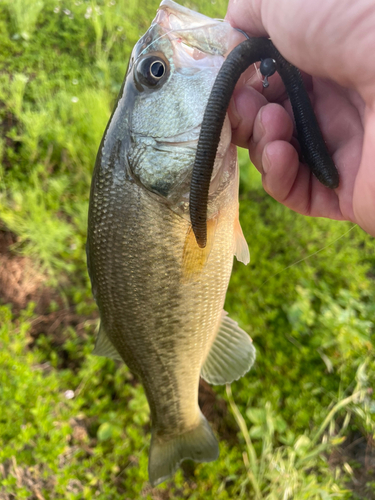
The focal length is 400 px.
Give me the depth of the black rubber worm lure @ (220, 110). Measure in centimetres. Answer in a sentence.
Answer: From where the picture was taken, the black rubber worm lure @ (220, 110) is about 14.6 centimeters away.
